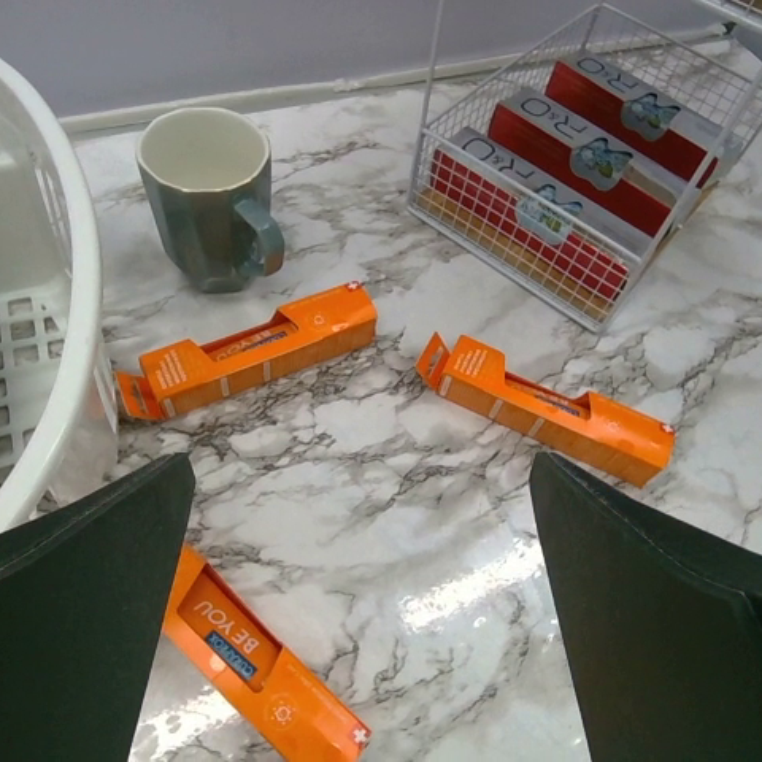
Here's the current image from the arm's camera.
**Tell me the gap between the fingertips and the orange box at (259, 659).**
The gap is 0.217 metres.

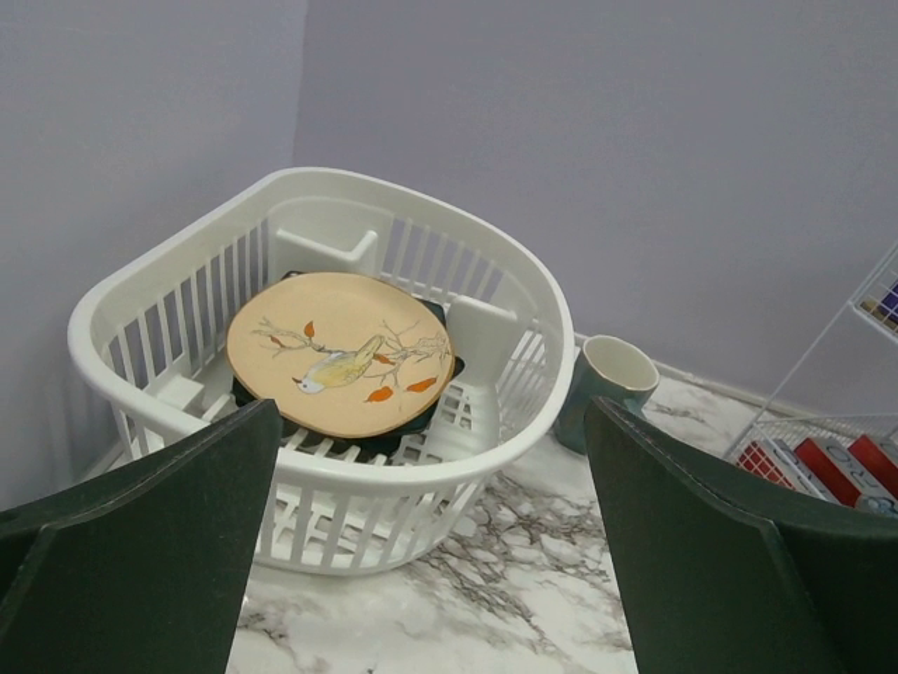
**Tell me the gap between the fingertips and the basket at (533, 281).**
The gap is 0.428 metres.

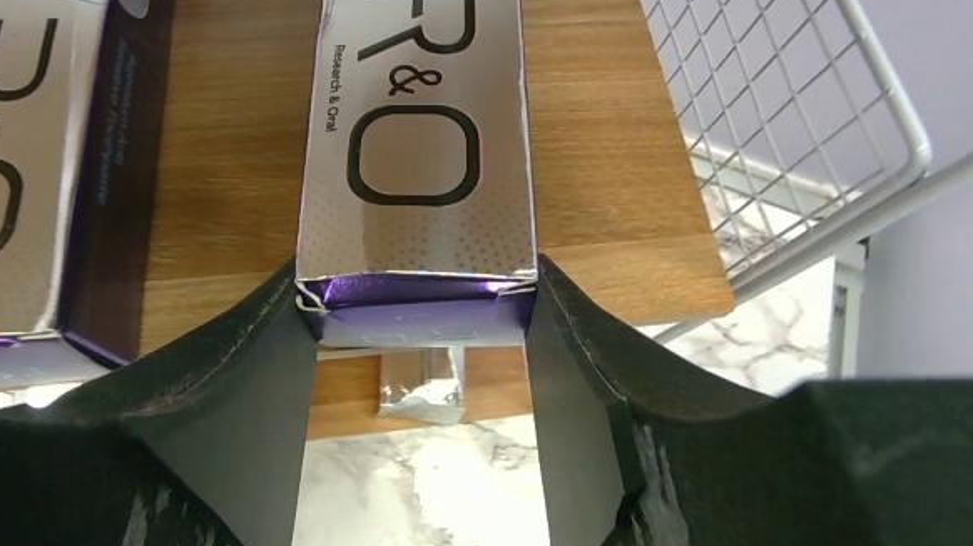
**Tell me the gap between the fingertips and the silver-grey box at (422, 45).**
The gap is 0.050 metres.

